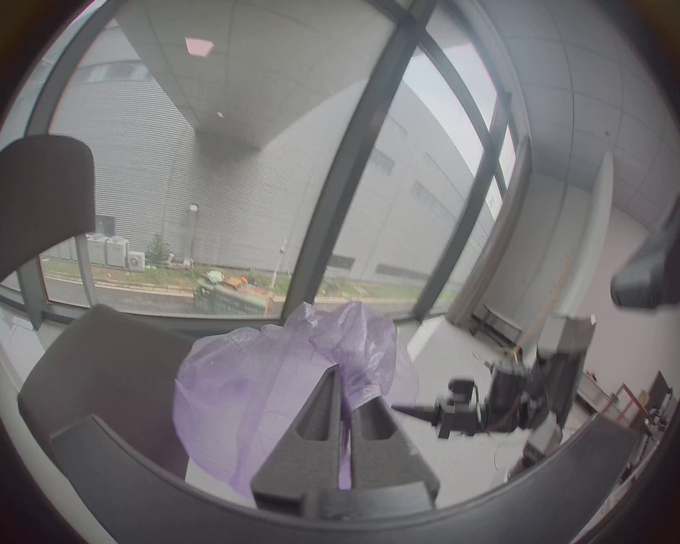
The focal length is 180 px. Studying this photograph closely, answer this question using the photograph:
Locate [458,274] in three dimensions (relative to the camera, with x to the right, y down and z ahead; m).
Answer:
(1.393, 0.027, 1.959)

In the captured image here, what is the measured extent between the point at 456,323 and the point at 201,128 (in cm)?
296.4

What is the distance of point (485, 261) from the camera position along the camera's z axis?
1.926m

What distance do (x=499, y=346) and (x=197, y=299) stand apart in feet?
11.514

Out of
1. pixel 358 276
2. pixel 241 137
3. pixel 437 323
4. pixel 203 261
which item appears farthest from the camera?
pixel 437 323

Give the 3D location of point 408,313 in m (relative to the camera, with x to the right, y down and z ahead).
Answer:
(0.682, 0.414, 1.757)

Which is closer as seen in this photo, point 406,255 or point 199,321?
point 199,321

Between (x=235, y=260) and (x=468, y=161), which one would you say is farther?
(x=468, y=161)

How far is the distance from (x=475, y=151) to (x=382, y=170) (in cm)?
110.5

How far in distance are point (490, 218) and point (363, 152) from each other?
2179 millimetres

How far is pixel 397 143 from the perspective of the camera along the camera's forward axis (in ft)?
2.713

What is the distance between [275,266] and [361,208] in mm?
523

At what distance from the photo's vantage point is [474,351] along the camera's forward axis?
1689 mm

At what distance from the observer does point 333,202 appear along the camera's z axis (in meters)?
0.705

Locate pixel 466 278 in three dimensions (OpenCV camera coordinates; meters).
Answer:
(1.647, 0.085, 2.128)

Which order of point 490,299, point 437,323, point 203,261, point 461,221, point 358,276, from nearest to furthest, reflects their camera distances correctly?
1. point 203,261
2. point 358,276
3. point 461,221
4. point 437,323
5. point 490,299

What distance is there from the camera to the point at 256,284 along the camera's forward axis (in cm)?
83.3

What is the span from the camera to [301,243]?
854mm

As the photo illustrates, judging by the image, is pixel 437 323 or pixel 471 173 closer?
pixel 471 173

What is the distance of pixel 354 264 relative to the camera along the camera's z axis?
1081mm

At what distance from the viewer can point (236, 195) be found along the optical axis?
0.611 m

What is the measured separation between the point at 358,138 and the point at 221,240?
2.253 feet

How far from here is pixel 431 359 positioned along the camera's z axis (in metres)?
1.302
